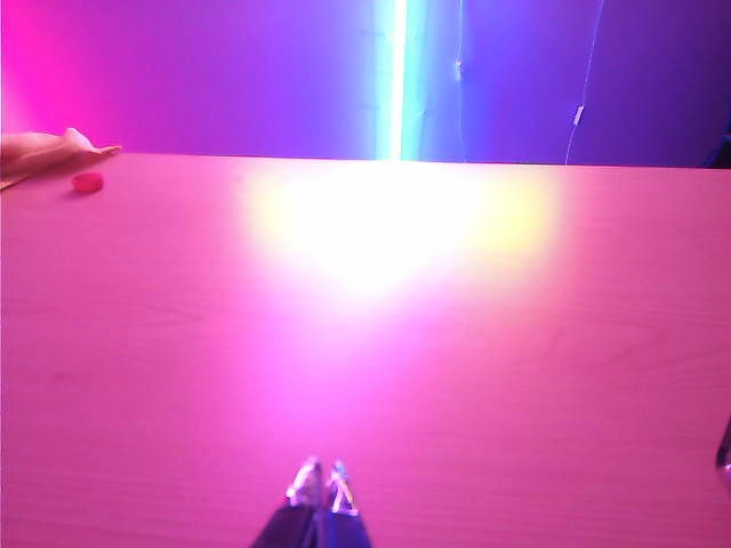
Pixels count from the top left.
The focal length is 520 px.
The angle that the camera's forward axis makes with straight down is 60°.
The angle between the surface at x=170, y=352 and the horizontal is 0°.
